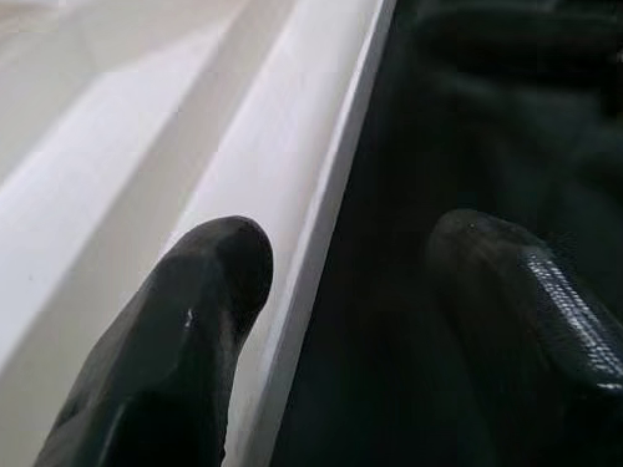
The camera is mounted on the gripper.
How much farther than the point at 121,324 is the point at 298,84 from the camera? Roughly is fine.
14 centimetres.
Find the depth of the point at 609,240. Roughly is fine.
17 centimetres.
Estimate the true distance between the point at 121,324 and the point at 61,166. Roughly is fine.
12 centimetres.
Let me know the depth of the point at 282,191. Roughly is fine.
17 centimetres.
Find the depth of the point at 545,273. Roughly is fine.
7 centimetres.
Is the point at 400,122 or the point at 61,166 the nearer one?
The point at 61,166.
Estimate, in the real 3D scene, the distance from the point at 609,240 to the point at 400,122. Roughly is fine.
8 centimetres.
